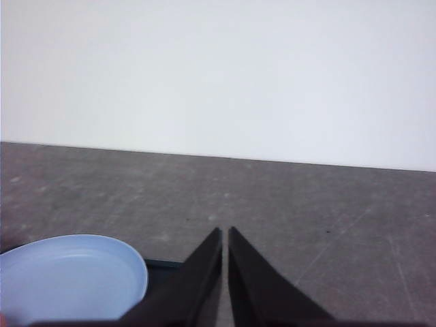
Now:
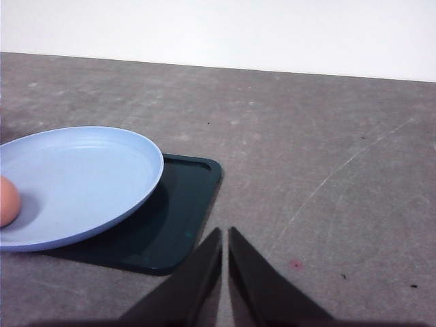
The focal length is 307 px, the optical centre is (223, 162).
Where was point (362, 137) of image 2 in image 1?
[327, 231]
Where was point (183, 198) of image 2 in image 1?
hidden
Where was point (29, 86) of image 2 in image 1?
[11, 181]
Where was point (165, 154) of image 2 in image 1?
[148, 261]
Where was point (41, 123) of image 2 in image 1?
[24, 226]
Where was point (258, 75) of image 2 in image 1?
[231, 163]
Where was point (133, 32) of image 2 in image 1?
[115, 125]
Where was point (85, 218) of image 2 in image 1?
out of view
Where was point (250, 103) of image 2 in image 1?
[225, 195]
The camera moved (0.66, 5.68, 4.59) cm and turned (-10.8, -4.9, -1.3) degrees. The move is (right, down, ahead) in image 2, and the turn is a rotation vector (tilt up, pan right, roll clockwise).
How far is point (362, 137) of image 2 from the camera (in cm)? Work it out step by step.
Match in image 1: (327, 231)
Lens distortion: small
Corrected for the turn = (327, 231) rotated by (10.8, 4.9, 1.3) degrees = (353, 176)
Disparity in y = 176 - 137 = 39 px
Pixels from centre = 176 - 162 = 14 px
Depth = (focal length * move down - pixels from centre * move ahead) / disparity = (307 * 5.68 - 14 * 4.59) / 39 = (1743.76 - 64.26) / 39 = 1679.5 / 39 = 43.1 cm
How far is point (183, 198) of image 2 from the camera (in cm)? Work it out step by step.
Match in image 1: hidden, so can't triangulate
Depth ~ 31.4 cm
